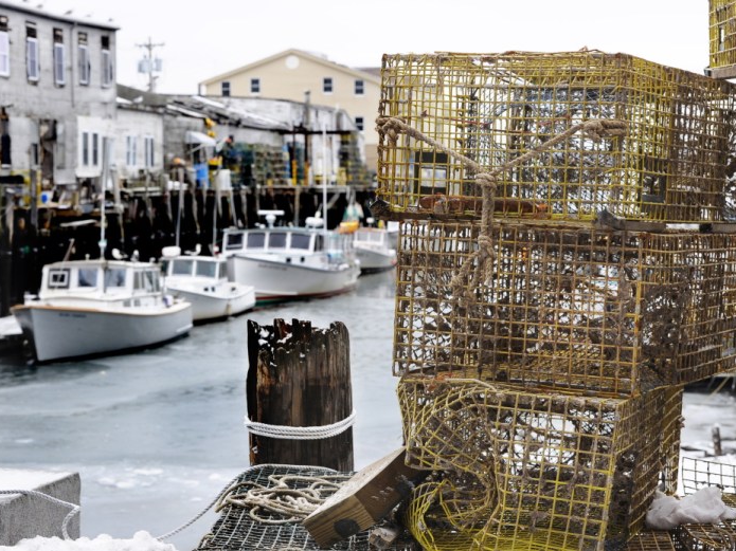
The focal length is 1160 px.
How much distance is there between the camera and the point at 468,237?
4.51 metres

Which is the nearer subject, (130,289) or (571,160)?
(571,160)

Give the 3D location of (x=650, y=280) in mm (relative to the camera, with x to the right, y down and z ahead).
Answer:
(1057, 20, 4342)

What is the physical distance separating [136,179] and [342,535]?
1482 inches

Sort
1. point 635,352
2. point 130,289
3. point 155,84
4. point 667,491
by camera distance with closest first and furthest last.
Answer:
point 635,352, point 667,491, point 130,289, point 155,84

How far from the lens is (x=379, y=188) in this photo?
185 inches

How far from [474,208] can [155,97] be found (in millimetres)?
42944

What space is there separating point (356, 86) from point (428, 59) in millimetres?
65287

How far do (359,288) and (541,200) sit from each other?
4073 centimetres

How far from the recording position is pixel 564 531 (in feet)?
13.8

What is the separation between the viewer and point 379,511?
4574mm

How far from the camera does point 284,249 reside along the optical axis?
39.9 meters

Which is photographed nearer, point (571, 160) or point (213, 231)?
point (571, 160)

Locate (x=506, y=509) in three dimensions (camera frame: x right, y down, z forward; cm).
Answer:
(51, 85, 423)

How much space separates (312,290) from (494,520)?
3572 cm

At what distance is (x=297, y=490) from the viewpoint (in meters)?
5.30

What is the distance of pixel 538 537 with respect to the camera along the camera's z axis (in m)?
4.32

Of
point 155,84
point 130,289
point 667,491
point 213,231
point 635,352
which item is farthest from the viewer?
point 155,84

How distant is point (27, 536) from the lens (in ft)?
15.6

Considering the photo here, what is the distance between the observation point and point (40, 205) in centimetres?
3255

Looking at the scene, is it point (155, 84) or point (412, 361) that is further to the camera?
point (155, 84)

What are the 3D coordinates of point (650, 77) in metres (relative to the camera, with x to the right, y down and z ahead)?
(1.06, -0.74, 4.37)

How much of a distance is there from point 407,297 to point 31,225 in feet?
93.2
